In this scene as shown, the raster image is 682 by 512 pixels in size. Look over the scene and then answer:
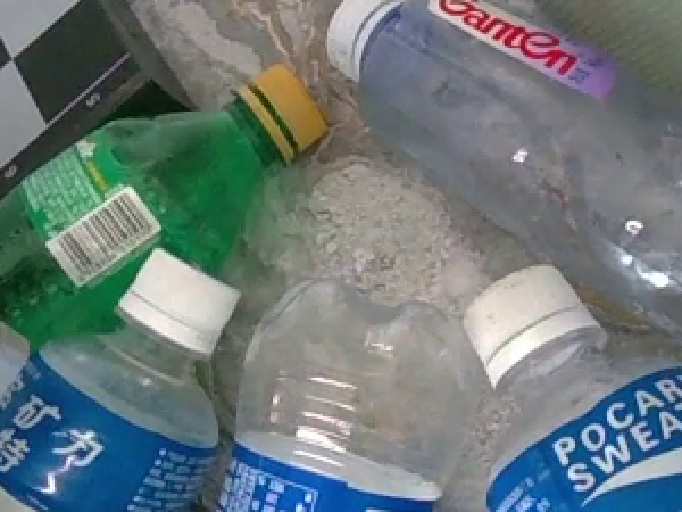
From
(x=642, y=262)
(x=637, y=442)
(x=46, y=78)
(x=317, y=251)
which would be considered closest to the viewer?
(x=637, y=442)

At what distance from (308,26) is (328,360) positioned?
163 mm

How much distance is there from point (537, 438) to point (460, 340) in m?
0.035

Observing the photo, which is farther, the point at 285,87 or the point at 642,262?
the point at 285,87

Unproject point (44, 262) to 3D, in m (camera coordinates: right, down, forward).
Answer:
(-0.089, 0.002, 0.272)

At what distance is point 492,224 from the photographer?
0.281 metres

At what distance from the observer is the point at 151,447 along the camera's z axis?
0.241 meters

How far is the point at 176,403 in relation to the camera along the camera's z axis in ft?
0.820

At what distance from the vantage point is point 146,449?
0.789 ft

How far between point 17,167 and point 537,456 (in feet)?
0.702

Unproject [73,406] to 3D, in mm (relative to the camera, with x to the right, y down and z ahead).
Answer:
(-68, 38, 234)

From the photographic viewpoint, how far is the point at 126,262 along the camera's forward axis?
0.894ft

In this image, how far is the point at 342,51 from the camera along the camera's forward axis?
27.9cm

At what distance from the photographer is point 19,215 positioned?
0.280 meters

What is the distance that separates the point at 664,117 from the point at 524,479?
0.095 meters

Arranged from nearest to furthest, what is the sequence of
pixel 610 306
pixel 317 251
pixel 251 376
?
1. pixel 251 376
2. pixel 610 306
3. pixel 317 251

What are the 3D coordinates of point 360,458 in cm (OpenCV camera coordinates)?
(0.5, 4.8, 21.6)

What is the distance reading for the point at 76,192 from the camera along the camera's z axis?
0.907ft

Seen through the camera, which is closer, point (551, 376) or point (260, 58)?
point (551, 376)

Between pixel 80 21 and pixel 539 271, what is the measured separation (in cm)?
20.3

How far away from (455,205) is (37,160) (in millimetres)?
148

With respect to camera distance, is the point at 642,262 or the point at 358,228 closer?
the point at 642,262

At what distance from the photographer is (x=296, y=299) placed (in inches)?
9.14
